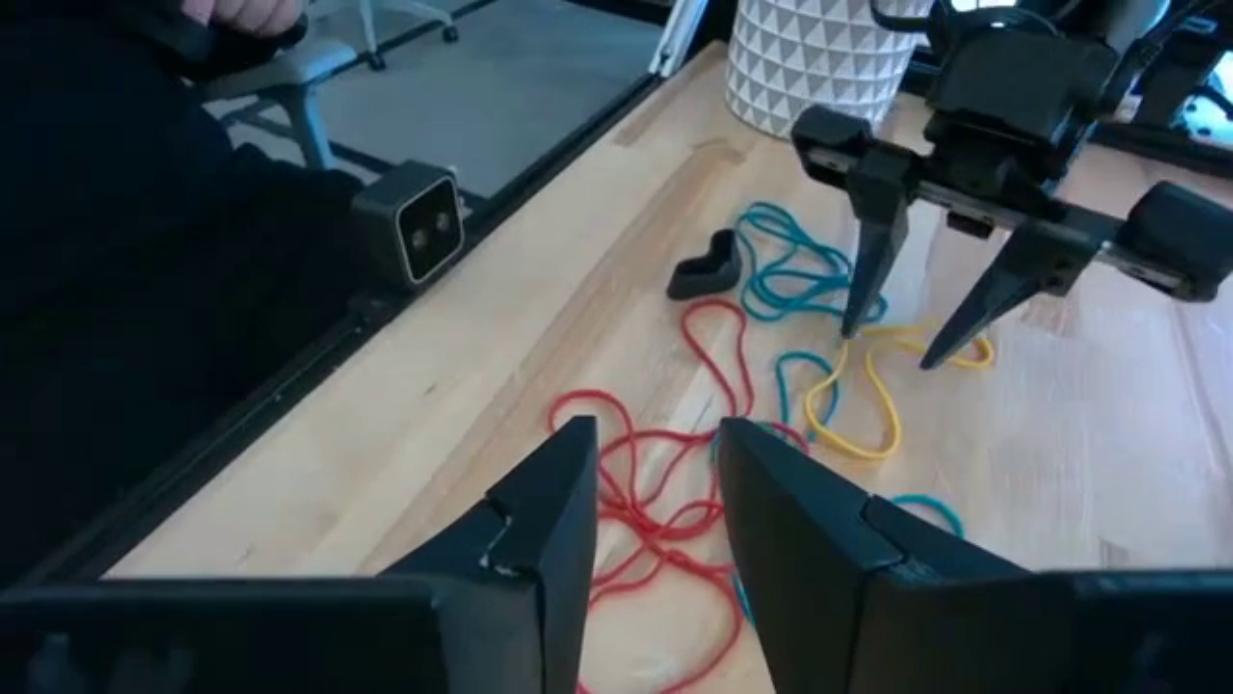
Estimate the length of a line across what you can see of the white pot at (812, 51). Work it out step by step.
True size ≈ 12.3 cm
Opposite edges: (729, 68), (904, 68)
Size in pixels = 904 − 729 = 175 px
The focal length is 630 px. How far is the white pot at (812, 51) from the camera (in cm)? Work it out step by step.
Depth = focal length × true size ÷ size in pixels = 630 × 12.3 ÷ 175 = 44.3 cm
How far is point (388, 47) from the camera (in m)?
2.51
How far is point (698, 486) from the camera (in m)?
0.25
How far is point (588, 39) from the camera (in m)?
2.76
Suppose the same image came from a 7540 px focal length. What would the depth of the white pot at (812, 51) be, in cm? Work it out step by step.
Depth = focal length × true size ÷ size in pixels = 7540 × 12.3 ÷ 175 = 530.0 cm
